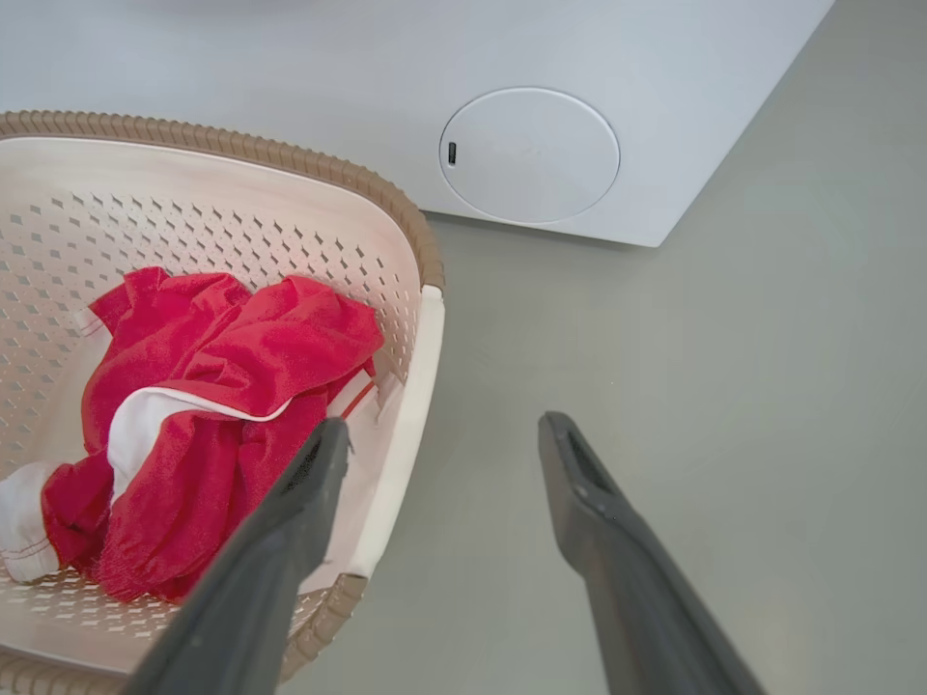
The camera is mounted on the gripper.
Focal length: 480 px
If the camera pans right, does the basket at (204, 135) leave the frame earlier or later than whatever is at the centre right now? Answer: earlier
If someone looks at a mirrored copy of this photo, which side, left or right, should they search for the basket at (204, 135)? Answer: right
